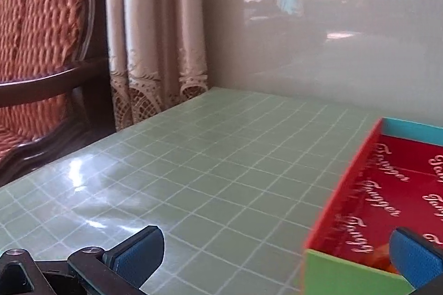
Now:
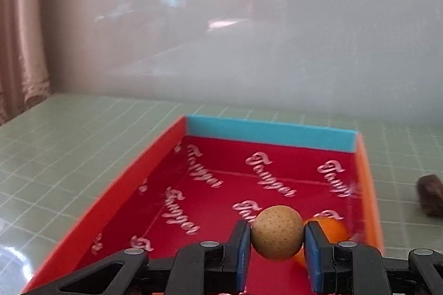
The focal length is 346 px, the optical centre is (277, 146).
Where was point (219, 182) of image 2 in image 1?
[406, 177]
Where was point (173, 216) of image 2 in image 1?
[376, 201]
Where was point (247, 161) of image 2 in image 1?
[429, 161]
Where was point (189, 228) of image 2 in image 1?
[392, 211]
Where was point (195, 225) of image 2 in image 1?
[396, 210]
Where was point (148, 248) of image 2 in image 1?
[361, 224]
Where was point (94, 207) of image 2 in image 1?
[342, 181]
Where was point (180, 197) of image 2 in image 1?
[377, 186]
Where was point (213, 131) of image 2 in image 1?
[404, 133]
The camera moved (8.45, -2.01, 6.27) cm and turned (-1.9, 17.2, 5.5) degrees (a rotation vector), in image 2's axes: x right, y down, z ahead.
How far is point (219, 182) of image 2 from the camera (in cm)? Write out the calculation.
In image 1: (406, 177)
Lens distortion: too large to triangulate
Estimated depth: about 32.3 cm
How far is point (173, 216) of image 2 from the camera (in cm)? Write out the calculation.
In image 1: (376, 201)
Lens distortion: too large to triangulate
Estimated depth: about 27.0 cm
